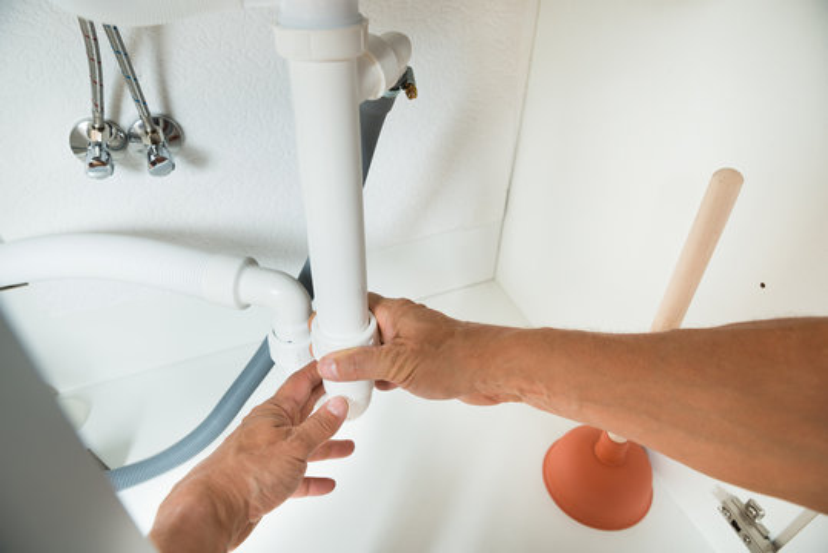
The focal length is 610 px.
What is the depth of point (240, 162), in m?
0.739
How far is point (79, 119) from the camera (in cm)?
63.7
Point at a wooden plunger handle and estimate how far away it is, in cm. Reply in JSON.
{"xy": [695, 252], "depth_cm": 54.5}
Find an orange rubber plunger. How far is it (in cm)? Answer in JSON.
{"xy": [599, 478], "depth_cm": 73.1}
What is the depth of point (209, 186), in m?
0.746
